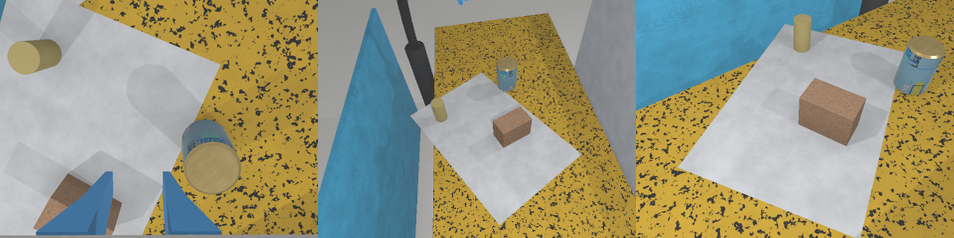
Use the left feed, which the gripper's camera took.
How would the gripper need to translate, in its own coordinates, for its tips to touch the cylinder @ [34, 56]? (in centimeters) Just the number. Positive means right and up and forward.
-14.4, 4.4, 27.5

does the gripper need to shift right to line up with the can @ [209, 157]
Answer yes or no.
yes

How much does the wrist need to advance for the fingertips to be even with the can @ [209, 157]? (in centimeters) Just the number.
23.6

